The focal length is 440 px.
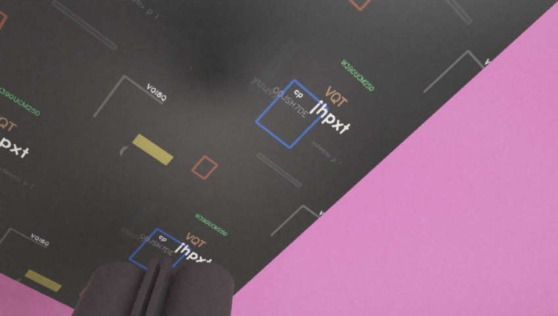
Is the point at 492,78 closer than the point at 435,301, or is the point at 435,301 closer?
the point at 492,78

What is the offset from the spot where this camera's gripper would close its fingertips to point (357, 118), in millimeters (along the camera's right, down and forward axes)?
(49, -38, 49)

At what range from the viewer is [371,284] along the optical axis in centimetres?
19.3

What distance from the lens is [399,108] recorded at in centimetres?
14.0

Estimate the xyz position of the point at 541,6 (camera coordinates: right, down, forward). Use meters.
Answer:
(0.076, -0.044, 0.127)

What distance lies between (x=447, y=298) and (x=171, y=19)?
16.7 cm

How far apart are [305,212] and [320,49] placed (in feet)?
0.19

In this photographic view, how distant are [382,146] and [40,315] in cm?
16.3

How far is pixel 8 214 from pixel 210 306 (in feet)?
0.36

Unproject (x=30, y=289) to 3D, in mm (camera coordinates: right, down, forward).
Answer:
(-104, 56, 184)

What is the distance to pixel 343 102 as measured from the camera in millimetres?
138

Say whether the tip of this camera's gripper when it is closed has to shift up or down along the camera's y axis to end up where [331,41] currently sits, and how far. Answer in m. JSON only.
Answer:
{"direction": "up", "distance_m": 0.060}

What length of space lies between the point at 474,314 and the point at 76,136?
0.614 feet

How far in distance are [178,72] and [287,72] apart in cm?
3.3

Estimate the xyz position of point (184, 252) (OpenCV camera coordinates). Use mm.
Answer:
(-35, 35, 163)

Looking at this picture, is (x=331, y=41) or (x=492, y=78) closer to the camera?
(x=331, y=41)

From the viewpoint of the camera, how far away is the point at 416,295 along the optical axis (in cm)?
19.8

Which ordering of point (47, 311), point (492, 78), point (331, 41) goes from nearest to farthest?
point (331, 41) → point (492, 78) → point (47, 311)

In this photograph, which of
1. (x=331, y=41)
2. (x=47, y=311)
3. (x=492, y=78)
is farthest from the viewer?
(x=47, y=311)

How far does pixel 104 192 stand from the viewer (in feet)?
0.49

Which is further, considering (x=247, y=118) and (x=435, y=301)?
(x=435, y=301)

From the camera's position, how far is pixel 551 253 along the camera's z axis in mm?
189

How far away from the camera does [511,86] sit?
0.498 feet

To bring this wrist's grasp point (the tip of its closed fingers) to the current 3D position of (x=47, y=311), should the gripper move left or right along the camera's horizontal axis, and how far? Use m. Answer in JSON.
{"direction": "left", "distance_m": 0.077}

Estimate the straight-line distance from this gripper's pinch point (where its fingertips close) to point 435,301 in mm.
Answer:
149

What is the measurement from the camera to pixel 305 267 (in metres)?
0.19

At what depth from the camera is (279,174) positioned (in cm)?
14.9
